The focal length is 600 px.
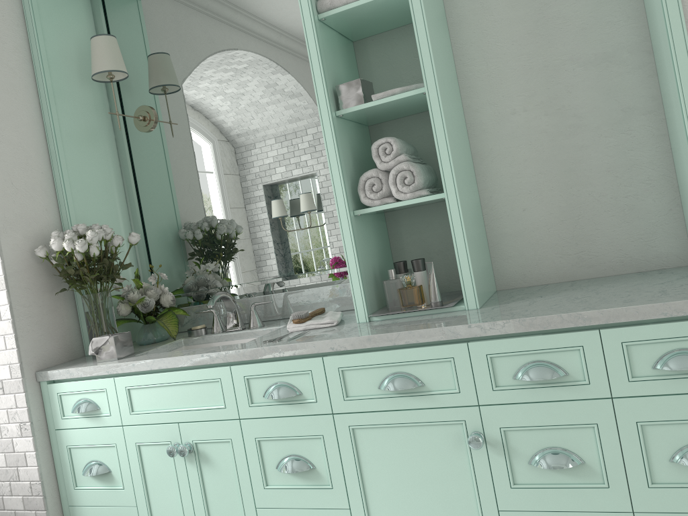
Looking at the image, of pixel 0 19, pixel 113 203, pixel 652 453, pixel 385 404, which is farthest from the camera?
pixel 113 203

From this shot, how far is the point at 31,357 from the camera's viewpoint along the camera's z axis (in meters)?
2.72

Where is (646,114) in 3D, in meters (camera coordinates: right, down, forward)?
(1.20, -0.47, 2.36)

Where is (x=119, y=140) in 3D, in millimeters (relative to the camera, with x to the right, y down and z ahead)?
(-1268, -524, 3358)

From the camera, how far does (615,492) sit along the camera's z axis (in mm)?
1815

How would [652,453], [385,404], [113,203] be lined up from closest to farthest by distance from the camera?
[652,453], [385,404], [113,203]

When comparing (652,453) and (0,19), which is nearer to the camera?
(652,453)

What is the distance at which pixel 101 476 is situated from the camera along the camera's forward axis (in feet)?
8.62

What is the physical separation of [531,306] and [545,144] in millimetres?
788

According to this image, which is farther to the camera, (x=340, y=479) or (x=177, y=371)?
(x=177, y=371)

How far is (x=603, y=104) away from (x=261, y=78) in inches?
63.3

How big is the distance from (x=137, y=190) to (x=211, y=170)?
51 centimetres

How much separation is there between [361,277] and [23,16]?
2198 mm

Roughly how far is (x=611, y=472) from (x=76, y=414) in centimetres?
219

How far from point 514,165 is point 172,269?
1.90 meters

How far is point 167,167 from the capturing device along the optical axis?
10.7 feet

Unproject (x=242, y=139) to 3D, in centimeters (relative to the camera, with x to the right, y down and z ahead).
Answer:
(-52, -48, 307)

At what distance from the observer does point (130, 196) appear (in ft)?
11.0

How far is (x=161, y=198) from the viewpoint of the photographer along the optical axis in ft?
10.8

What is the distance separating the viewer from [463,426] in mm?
1991

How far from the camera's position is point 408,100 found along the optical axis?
239 cm

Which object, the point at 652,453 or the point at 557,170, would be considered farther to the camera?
the point at 557,170

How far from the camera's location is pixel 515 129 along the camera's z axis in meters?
2.55
